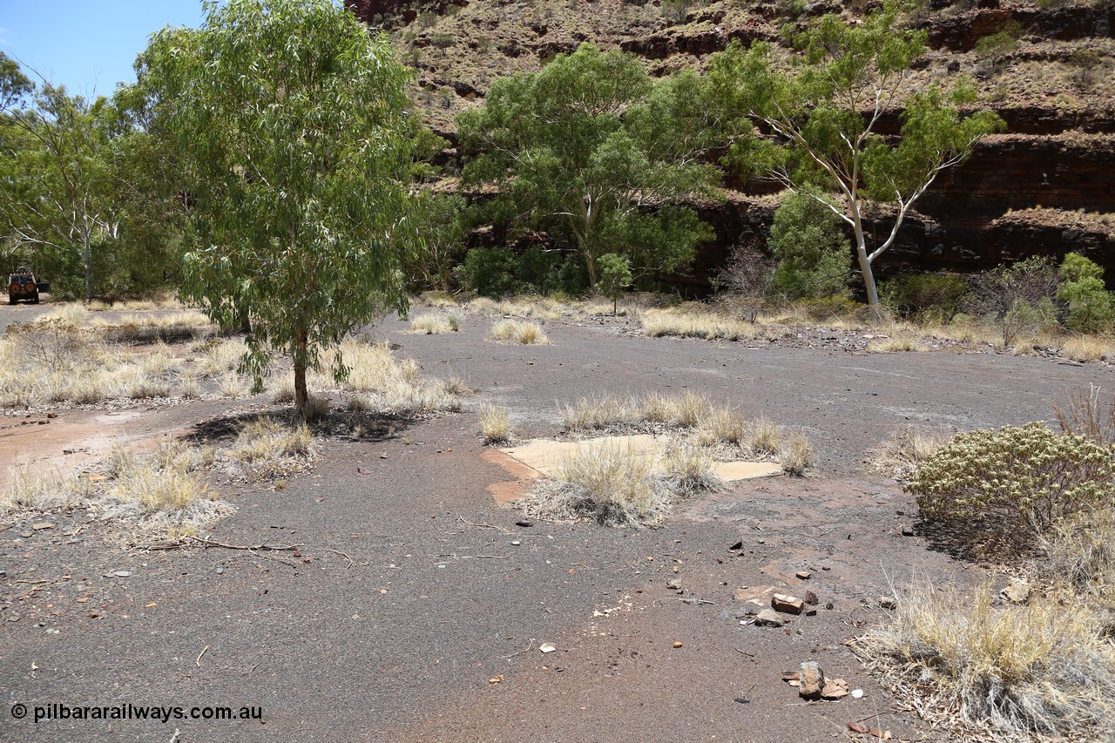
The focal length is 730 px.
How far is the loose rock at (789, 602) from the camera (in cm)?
433.6
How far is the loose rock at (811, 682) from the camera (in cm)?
349.2
